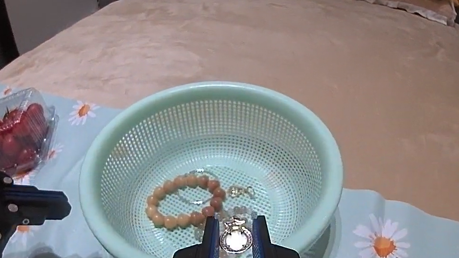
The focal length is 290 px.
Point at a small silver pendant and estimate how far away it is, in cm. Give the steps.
Pixel: (235, 239)
Opposite edges: (232, 253), (241, 218)
Size in the image = √((241 - 232)² + (253 - 218)²) = 36 px
Real size ≈ 1.6 cm
Distance from the camera = focal length × real size / size in the image = 290 × 1.6 / 36 = 12.9 cm
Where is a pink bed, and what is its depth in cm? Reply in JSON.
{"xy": [278, 51], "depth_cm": 54.0}
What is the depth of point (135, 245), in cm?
23.1
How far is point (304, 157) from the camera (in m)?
0.262
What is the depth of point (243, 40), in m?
0.588
